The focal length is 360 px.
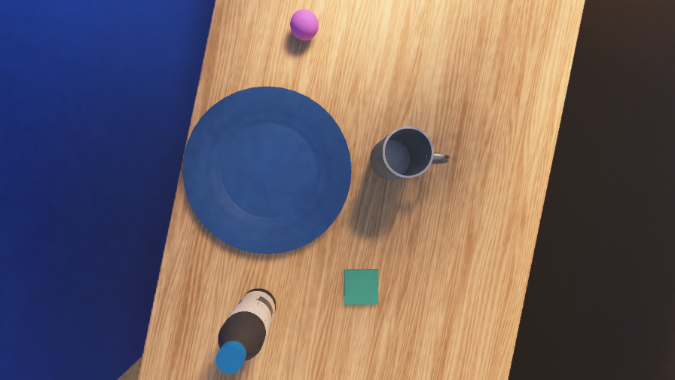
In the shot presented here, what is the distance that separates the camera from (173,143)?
3.787ft

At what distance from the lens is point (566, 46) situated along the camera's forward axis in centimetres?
57.7

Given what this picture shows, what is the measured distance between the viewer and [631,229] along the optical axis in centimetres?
59.5

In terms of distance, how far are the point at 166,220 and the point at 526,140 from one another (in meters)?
1.12

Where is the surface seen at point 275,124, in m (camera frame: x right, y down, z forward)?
(-0.097, -0.101, 0.553)

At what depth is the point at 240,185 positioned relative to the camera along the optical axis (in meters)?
0.55

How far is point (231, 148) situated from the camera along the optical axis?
0.55 meters

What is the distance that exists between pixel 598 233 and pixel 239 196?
0.65m

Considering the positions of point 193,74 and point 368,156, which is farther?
point 193,74

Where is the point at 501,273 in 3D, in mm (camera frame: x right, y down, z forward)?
(265, 135, 575)

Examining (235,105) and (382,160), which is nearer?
(382,160)

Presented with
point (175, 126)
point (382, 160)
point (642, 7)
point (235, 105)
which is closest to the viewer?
point (382, 160)

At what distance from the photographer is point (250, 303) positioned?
48.4 cm

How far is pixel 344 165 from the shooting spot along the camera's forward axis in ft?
1.80

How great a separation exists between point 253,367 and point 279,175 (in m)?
0.30

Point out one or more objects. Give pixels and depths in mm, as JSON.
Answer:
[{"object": "ball", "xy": [304, 24], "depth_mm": 517}, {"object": "bottle", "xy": [245, 329], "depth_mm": 419}, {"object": "tile", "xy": [361, 286], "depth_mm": 558}, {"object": "plate", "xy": [267, 170], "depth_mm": 553}]

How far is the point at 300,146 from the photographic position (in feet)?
1.82

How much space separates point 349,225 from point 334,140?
13.5cm
